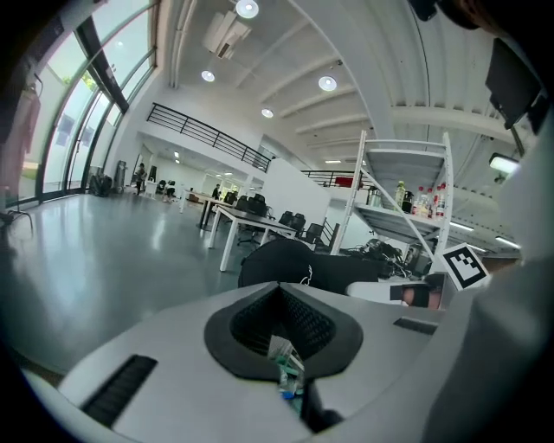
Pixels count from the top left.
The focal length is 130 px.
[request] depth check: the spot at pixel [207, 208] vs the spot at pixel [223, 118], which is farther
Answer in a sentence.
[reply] The spot at pixel [223, 118] is more distant.
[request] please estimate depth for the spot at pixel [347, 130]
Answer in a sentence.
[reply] It's 19.4 ft away.
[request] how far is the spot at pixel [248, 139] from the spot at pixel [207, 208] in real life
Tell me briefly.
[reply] Around 16.0 ft, point to point.
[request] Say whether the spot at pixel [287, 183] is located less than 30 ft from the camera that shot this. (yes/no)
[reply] yes
